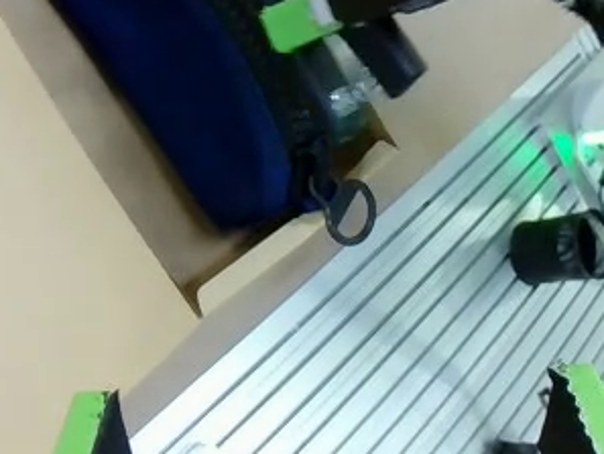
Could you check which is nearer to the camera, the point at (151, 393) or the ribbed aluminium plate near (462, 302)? point at (151, 393)
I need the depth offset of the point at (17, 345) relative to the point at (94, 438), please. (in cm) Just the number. 21
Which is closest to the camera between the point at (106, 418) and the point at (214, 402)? point at (106, 418)
